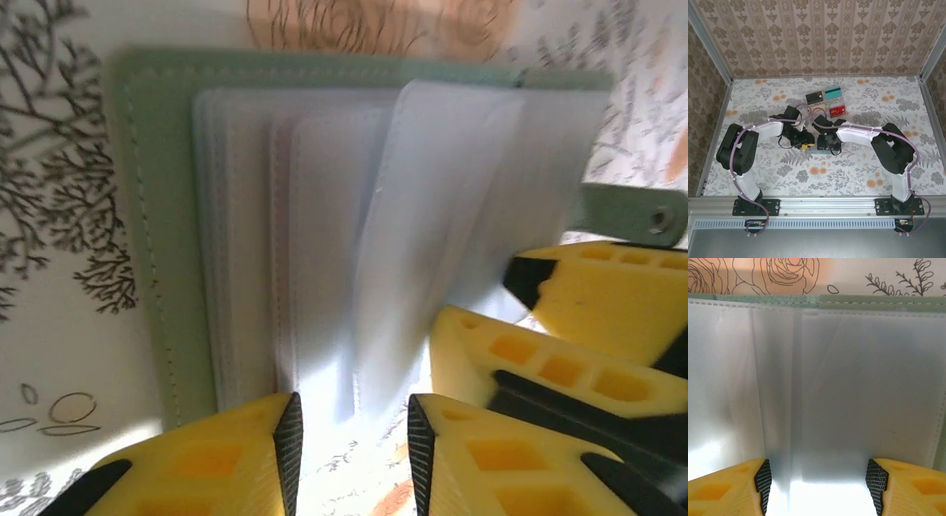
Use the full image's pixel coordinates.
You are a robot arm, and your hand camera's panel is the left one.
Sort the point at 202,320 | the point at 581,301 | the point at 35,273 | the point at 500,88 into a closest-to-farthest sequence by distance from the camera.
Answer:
the point at 35,273 → the point at 202,320 → the point at 500,88 → the point at 581,301

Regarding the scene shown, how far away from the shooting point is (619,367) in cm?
9.0

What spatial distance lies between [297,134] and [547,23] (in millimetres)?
93

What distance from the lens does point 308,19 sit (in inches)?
3.02

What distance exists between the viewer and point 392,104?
87mm

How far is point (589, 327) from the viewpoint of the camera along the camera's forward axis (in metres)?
0.146

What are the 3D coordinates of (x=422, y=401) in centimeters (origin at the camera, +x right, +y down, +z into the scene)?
(1.5, 2.8, 8.2)

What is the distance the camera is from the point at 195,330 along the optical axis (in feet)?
0.289

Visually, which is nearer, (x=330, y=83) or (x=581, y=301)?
(x=330, y=83)

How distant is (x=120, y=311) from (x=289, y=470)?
0.145 feet

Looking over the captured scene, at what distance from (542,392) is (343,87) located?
0.075 m

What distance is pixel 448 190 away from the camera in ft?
0.343

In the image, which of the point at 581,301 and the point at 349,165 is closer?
the point at 349,165

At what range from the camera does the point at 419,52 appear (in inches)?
3.76

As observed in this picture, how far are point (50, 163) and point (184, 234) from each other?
0.024 m

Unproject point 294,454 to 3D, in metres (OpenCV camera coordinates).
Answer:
(-0.011, 0.040, 0.086)

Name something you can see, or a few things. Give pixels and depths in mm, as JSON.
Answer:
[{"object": "card holder", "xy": [140, 215], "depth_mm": 73}, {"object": "snap", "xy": [659, 219], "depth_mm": 145}]

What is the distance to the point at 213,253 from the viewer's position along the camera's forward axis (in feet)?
0.262
